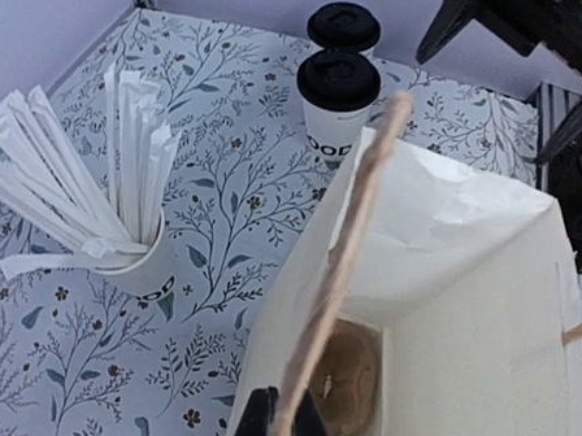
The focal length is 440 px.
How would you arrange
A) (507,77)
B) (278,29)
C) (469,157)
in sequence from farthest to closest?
(278,29)
(507,77)
(469,157)

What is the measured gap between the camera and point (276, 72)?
0.609 metres

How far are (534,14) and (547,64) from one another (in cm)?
43.2

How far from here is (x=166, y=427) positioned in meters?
0.378

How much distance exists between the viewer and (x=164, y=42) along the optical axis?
2.140 ft

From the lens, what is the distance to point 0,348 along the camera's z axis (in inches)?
16.02

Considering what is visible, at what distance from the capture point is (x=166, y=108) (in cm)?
57.7

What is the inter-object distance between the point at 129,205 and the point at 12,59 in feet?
1.265

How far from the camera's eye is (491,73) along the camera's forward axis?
2.082 ft

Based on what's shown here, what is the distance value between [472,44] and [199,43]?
0.428 meters

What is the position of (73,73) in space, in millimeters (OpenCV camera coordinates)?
(-349, -227, 623)

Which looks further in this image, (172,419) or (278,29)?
(278,29)

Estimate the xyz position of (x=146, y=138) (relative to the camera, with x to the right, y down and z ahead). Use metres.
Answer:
(-0.103, -0.056, 0.299)

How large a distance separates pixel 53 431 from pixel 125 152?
0.294 meters

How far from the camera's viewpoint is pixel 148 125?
291 mm

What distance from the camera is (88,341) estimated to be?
0.418 m

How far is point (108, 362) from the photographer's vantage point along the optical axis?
407 millimetres

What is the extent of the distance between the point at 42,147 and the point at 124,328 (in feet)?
0.685

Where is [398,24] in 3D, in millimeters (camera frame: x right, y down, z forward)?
(168, -297, 625)

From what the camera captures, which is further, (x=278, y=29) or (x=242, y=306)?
(x=278, y=29)

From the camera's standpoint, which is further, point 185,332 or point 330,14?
point 330,14

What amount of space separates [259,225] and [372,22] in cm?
27.1

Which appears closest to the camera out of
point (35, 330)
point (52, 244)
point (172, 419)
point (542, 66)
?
point (172, 419)
